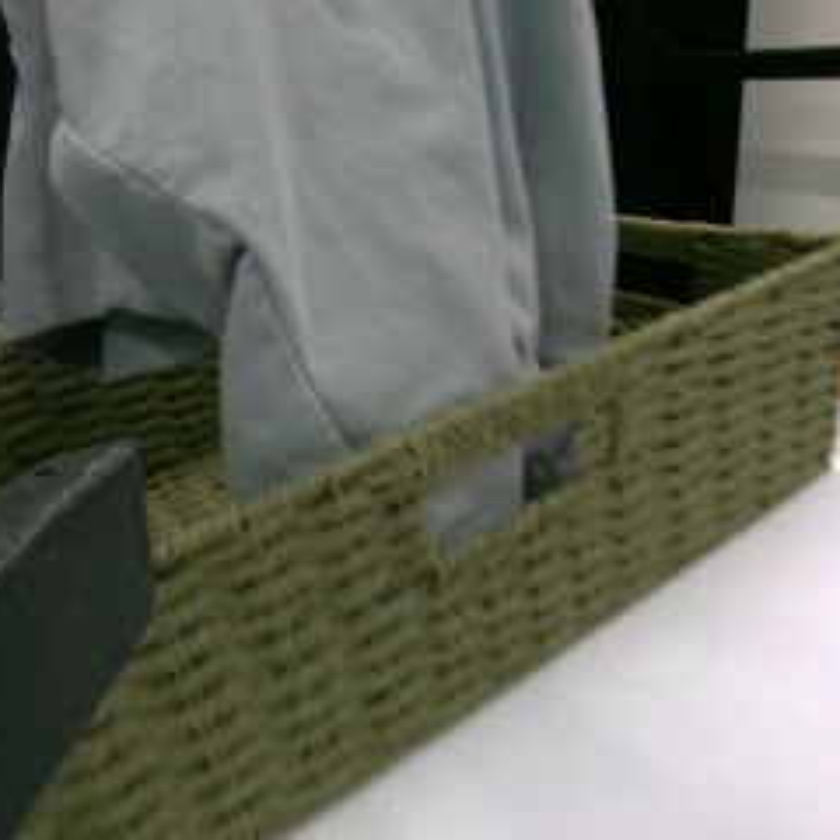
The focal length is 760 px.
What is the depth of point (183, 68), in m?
0.19
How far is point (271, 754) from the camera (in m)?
0.23
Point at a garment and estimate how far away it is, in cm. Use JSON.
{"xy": [313, 211], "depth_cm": 21.3}
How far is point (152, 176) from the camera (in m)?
0.19
